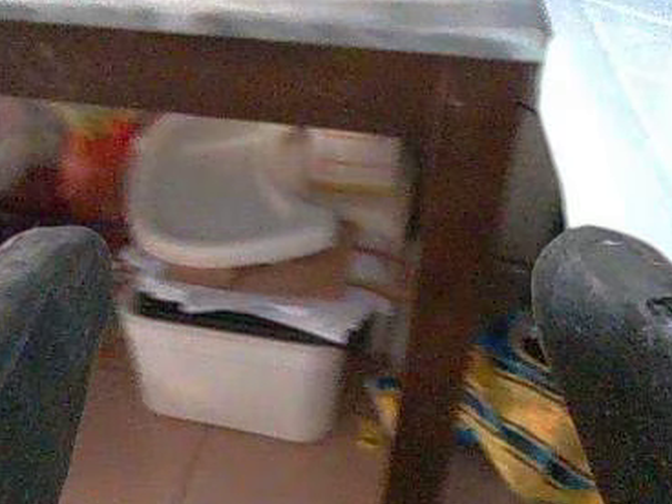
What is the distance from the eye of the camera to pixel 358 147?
1.103 m

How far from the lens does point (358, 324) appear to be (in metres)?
0.955

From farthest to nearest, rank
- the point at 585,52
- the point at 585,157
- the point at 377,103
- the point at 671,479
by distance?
1. the point at 377,103
2. the point at 585,52
3. the point at 585,157
4. the point at 671,479

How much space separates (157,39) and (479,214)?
28.2 centimetres

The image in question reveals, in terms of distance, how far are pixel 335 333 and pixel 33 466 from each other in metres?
0.889

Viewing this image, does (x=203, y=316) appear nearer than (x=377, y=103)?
No

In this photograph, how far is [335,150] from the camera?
1.112m

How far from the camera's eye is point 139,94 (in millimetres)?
585

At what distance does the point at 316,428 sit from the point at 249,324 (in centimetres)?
20.8

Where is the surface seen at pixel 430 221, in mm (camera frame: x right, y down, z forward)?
(75, -25, 600)

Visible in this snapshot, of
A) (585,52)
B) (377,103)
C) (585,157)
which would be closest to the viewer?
(585,157)

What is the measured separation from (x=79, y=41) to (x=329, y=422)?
71.5 centimetres

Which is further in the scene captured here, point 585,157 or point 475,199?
point 475,199

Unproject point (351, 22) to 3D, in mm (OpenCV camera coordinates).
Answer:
(10, -158, 505)

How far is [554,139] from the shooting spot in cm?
42.3

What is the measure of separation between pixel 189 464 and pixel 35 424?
1048mm

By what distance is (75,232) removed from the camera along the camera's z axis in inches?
3.62

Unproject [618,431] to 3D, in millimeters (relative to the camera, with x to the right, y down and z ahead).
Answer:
(31, 20, 85)

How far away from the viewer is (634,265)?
0.292 feet

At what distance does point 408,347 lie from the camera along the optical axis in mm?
683

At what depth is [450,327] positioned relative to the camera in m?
0.662

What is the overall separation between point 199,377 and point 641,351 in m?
1.010

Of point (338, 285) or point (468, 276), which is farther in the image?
point (338, 285)
